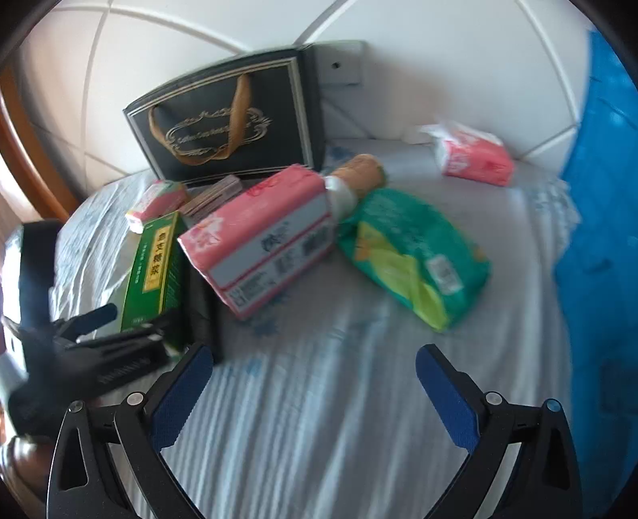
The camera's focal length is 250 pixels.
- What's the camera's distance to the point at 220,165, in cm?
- 31.5 centimeters
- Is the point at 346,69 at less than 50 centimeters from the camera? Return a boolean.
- true
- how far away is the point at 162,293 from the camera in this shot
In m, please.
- 0.177 meters
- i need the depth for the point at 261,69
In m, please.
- 0.203 meters
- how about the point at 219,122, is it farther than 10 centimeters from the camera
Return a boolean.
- true
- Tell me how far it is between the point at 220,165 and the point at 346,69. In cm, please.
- 23.6 centimeters
